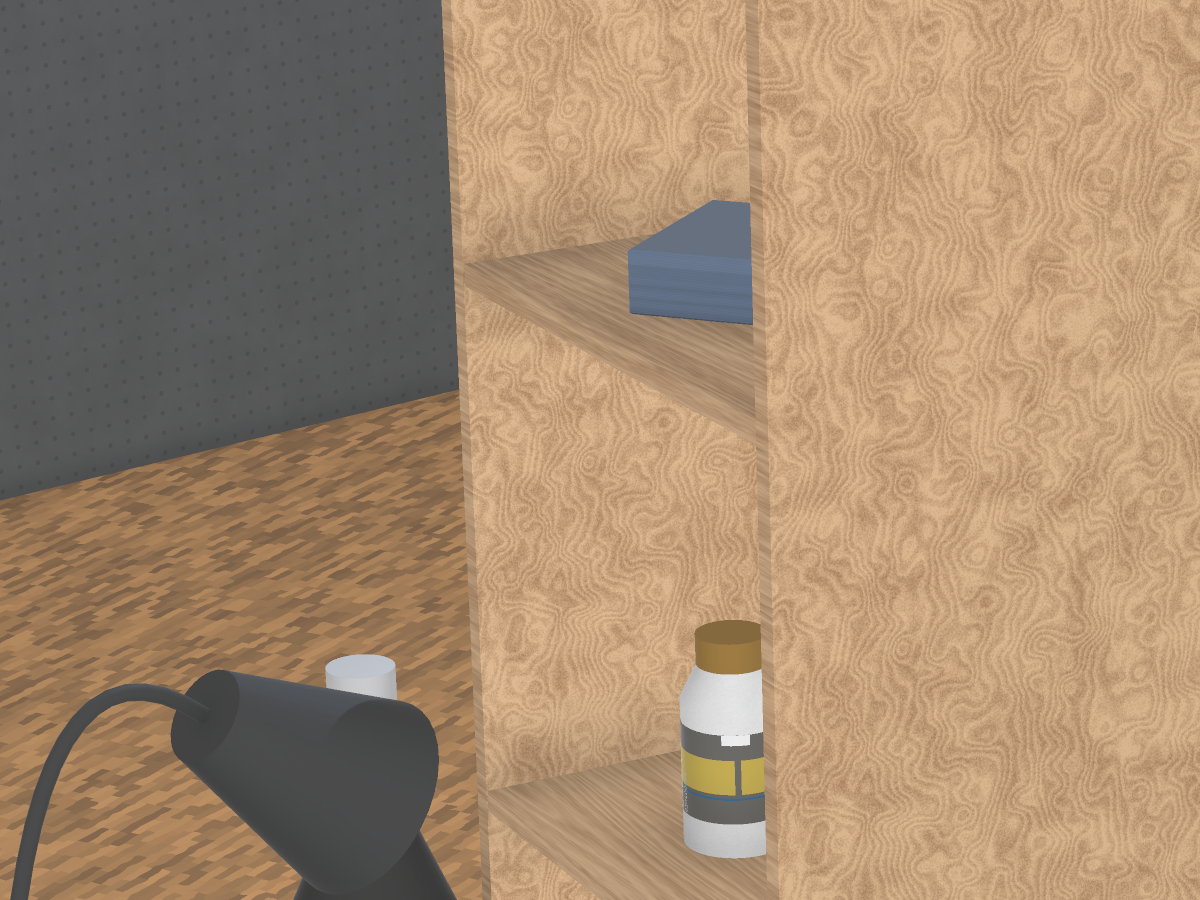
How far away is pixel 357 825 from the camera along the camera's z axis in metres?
1.76

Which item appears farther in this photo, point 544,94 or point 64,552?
point 64,552

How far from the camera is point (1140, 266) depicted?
5.366 ft

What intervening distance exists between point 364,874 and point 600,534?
0.20 m

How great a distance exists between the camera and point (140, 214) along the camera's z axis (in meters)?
5.17

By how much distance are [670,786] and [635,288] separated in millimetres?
260

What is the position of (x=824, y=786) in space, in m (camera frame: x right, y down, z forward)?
(0.084, 0.126, 1.633)

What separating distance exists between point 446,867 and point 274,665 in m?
0.59

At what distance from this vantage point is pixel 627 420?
1.87 metres

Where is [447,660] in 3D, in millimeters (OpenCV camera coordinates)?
(-159, 220, 4574)

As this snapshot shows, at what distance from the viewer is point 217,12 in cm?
517.7

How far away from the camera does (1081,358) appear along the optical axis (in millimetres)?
1635

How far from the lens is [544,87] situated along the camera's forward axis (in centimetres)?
181.0

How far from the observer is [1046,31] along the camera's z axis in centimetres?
159.1

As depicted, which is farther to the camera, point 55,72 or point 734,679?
point 55,72

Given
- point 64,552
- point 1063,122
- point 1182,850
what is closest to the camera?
point 1063,122

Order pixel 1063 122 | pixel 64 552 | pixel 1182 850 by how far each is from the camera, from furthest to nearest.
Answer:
1. pixel 64 552
2. pixel 1182 850
3. pixel 1063 122

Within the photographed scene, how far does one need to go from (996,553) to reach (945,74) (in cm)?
18.7

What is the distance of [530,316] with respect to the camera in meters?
1.76

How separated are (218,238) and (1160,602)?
364.5cm

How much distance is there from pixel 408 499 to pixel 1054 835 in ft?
11.27

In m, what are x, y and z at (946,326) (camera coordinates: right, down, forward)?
(0.127, -0.045, 1.605)
